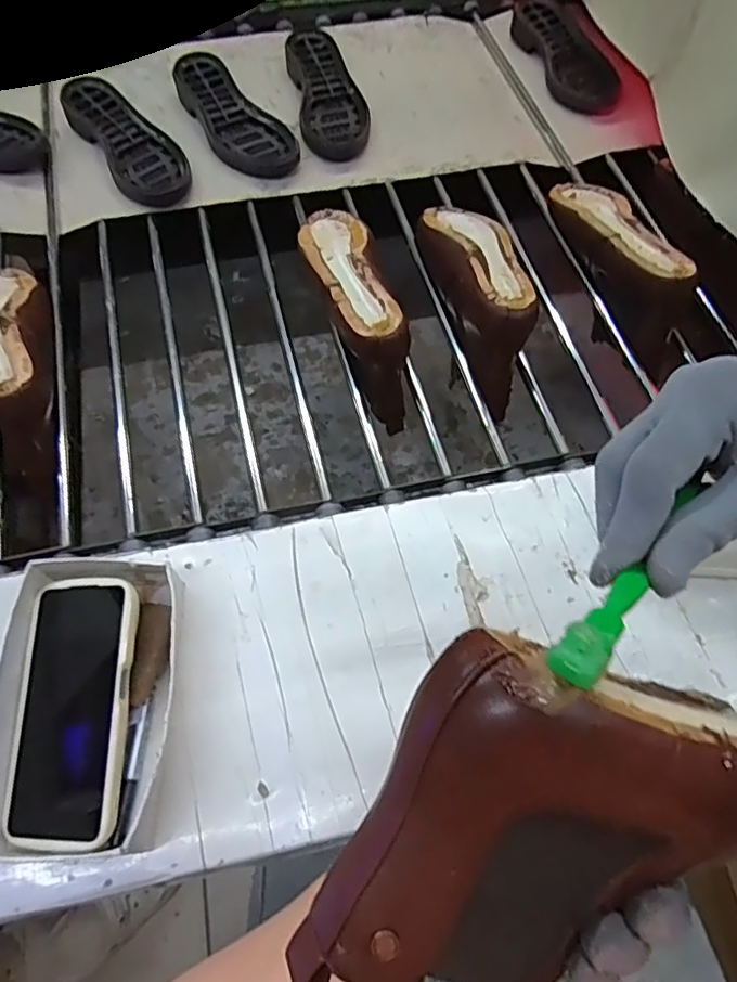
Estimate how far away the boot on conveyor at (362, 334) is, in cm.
65.5
